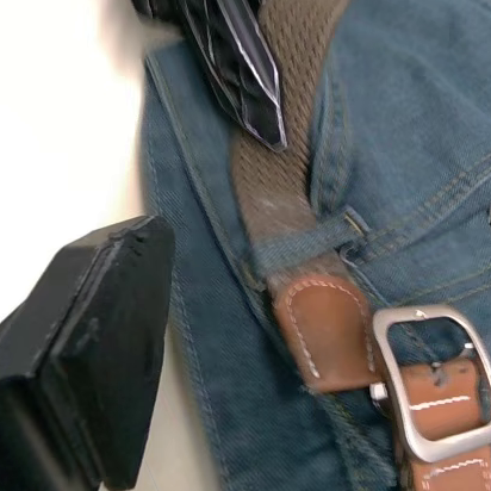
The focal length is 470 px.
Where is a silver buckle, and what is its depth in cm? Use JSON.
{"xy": [430, 451], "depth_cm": 11.7}
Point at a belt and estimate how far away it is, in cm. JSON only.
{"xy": [337, 343], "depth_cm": 13.1}
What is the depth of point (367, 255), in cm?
17.2
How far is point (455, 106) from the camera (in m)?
0.223
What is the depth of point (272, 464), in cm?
13.1
